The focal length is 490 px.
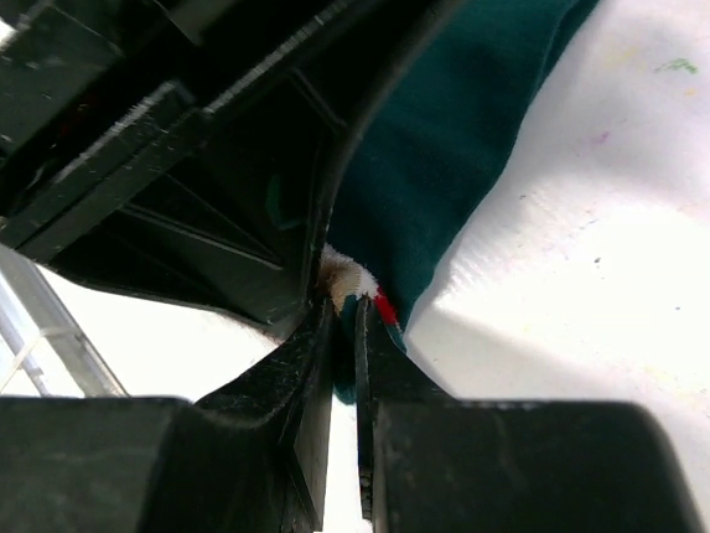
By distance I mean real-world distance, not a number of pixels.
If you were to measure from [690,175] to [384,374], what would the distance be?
0.114 metres

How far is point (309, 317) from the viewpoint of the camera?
126mm

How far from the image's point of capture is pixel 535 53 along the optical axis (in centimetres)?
15.0

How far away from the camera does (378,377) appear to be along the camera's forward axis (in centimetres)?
8.8

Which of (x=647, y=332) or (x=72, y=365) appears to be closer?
(x=647, y=332)

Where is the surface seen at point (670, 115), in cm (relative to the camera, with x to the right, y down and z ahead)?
(9.4, -4.5, 14.0)

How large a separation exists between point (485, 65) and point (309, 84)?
96mm

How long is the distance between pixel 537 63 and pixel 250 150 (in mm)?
102

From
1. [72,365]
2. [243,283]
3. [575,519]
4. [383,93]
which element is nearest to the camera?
[575,519]

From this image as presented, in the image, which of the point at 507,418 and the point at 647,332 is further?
the point at 647,332

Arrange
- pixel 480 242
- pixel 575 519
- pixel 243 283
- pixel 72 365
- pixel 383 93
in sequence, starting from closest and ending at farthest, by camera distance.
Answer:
pixel 575 519
pixel 383 93
pixel 243 283
pixel 480 242
pixel 72 365

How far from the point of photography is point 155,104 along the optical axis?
2.95 inches

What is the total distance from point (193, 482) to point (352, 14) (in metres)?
0.063

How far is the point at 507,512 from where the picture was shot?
0.030m

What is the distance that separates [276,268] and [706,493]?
5.12 inches

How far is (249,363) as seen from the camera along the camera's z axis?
0.182 m

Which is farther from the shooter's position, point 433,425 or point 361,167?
point 361,167

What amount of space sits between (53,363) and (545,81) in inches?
8.85

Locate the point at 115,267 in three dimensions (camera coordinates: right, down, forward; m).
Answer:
(-0.053, 0.000, 0.109)

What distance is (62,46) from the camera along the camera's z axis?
6.6 centimetres

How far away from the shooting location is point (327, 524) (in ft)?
0.543

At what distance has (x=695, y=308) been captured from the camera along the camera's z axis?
5.28 inches

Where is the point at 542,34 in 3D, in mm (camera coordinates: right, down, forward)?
(59, -73, 149)
